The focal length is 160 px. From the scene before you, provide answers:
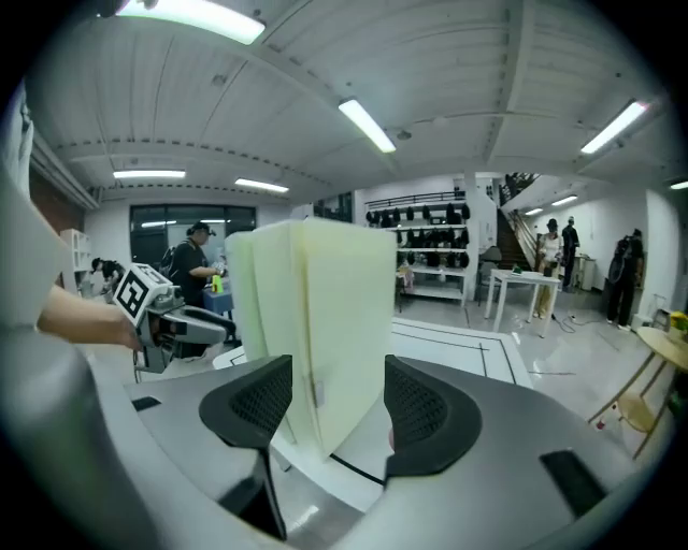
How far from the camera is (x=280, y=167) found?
2.875 m

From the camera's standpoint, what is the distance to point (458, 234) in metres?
2.488

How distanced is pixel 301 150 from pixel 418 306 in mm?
3483

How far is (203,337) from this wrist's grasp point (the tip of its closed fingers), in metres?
0.215

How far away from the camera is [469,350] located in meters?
0.384

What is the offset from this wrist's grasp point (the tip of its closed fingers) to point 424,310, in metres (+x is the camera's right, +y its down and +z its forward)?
(1.393, 0.528, 2.414)

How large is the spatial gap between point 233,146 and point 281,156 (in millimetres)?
863

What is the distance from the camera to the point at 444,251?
2585mm

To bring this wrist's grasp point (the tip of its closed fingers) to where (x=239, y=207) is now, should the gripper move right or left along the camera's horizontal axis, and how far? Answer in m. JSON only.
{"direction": "left", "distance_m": 3.055}

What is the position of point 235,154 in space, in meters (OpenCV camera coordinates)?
(-1.817, -2.115, 2.120)

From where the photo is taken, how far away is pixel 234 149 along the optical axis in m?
2.003

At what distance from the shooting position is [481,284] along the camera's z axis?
97.63 inches

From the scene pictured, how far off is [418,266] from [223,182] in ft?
15.633

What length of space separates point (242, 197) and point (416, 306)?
517.5cm

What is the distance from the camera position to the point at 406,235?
2901 millimetres

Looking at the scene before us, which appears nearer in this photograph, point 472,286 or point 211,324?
point 211,324

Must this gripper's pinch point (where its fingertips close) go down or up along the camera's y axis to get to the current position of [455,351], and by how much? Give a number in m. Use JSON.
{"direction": "down", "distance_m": 0.170}

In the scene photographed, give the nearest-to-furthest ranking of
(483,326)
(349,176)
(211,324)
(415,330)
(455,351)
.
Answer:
(211,324) < (455,351) < (415,330) < (483,326) < (349,176)

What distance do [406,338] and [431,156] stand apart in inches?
142.43

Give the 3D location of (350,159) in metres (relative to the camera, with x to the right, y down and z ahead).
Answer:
(0.195, -2.344, 2.845)

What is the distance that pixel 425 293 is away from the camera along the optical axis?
9.573ft

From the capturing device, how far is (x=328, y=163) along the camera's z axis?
2984 mm

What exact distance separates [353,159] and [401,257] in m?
2.196

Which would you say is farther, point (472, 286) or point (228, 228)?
point (228, 228)

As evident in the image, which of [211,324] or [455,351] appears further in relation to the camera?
[455,351]

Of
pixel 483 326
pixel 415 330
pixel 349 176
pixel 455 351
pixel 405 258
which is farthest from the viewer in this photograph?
pixel 349 176

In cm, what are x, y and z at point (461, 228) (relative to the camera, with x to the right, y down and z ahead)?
(204.9, -82.0, 233.9)
